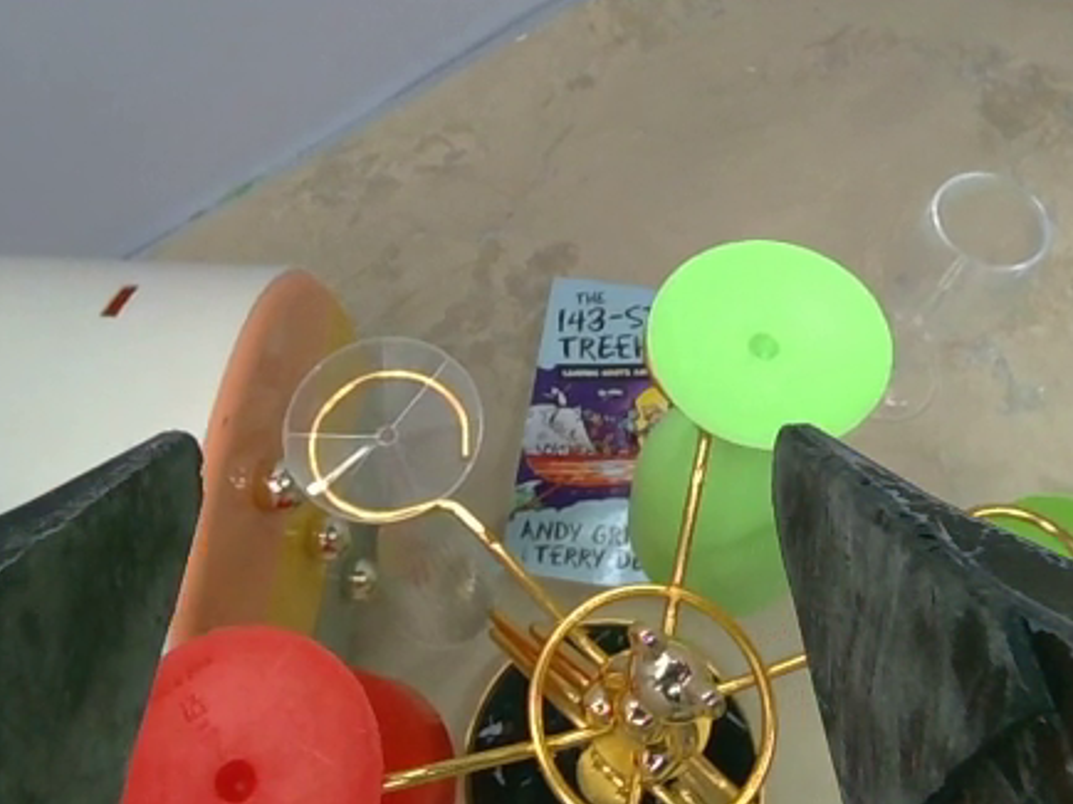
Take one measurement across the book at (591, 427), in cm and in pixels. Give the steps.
Physical span ≈ 19.3 cm
Edge pixels: (571, 579), (610, 285)
Span in pixels = sqrt((610 - 571)^2 + (579 - 285)^2) = 297 px
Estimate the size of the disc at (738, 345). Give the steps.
Physical span ≈ 7.5 cm
Edge pixels: (648, 345), (891, 345)
Span in pixels = 891 - 648 = 243 px
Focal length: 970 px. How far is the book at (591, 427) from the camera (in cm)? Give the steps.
Depth = focal length * physical span / span in pixels = 970 * 19.3 / 297 = 63.0 cm
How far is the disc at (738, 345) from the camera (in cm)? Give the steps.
Depth = focal length * physical span / span in pixels = 970 * 7.5 / 243 = 29.9 cm
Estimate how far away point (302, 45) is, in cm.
68.1
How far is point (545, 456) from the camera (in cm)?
58.4
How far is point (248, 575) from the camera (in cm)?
36.6
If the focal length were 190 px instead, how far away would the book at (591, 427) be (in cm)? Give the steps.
Depth = focal length * physical span / span in pixels = 190 * 19.3 / 297 = 12.3 cm
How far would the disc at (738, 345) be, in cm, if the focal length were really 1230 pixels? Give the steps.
Depth = focal length * physical span / span in pixels = 1230 * 7.5 / 243 = 38.0 cm
